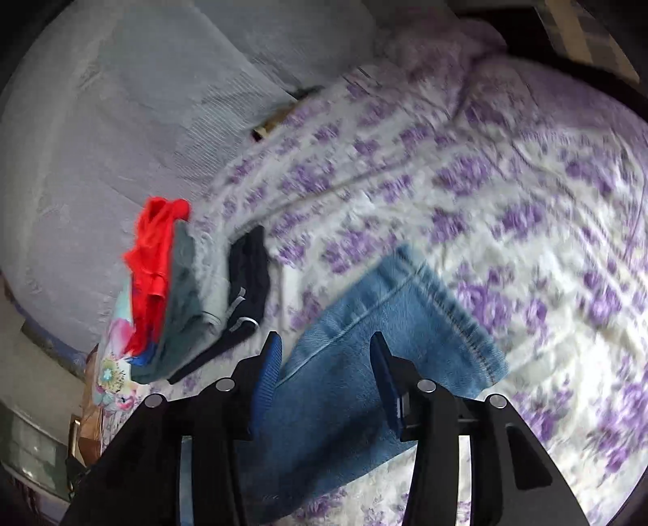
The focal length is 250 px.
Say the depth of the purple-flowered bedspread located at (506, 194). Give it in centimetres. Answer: 18.1
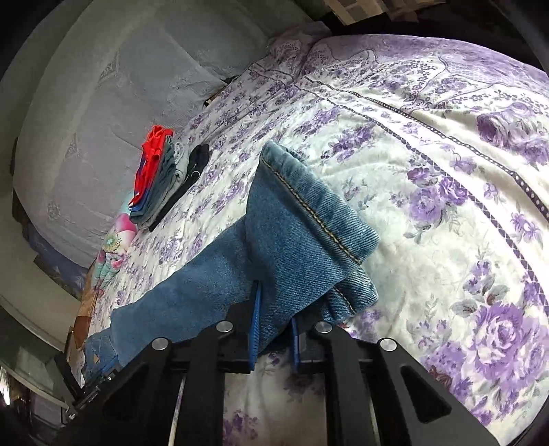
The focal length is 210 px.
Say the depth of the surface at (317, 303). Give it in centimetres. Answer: 9.4
